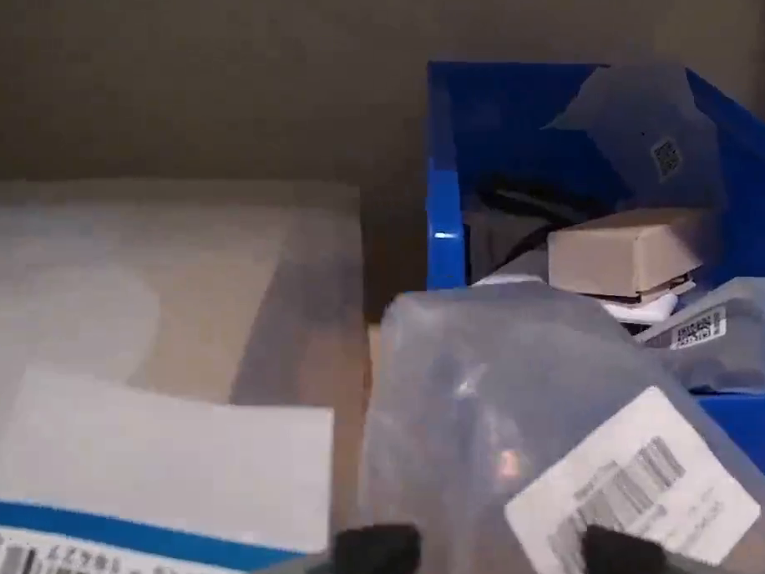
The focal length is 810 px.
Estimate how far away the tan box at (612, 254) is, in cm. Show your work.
Real size ≈ 5.5 cm
Edge pixels: (548, 261), (718, 245)
Apparent size = sqrt((718 - 548)^2 + (261 - 245)^2) = 171 px
Distance from the camera = focal length * real size / apparent size = 810 * 5.5 / 171 = 26.1 cm
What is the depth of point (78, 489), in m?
0.125
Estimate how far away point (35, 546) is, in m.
0.110
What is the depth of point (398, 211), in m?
0.379
